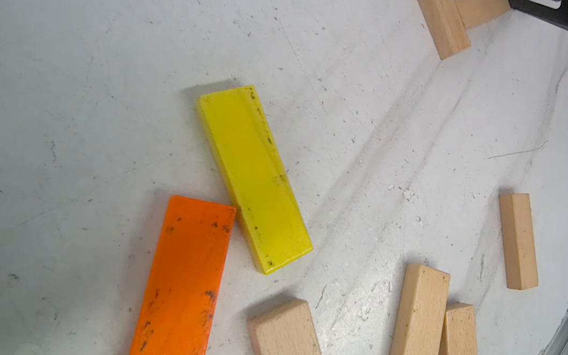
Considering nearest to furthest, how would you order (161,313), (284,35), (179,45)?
(161,313), (179,45), (284,35)

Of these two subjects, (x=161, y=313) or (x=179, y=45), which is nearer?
(x=161, y=313)

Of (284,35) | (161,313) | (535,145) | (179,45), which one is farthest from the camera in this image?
(535,145)

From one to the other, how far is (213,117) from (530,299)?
292mm

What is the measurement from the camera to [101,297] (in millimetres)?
180

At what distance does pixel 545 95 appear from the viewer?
319 millimetres

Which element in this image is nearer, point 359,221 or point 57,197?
point 57,197

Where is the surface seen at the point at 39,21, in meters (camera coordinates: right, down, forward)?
(-0.099, -0.062, 0.186)

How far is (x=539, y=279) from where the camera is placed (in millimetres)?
285

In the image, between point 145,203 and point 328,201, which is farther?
point 328,201

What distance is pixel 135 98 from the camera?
194 millimetres

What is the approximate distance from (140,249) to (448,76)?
0.777 ft

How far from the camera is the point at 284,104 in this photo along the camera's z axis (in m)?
0.22

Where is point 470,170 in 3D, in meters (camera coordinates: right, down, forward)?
(0.151, -0.005, 0.267)

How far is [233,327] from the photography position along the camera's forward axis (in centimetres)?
19.5

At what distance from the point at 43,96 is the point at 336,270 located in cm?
15.8

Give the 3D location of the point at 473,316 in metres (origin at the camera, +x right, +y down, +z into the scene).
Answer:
(0.135, 0.094, 0.234)

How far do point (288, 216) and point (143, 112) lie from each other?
3.26 inches

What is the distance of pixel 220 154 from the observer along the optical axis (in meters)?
0.19

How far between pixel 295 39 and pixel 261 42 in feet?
0.07

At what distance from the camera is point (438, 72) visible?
26.7 cm

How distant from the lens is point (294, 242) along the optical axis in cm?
19.6

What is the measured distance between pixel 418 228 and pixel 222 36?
0.551 ft
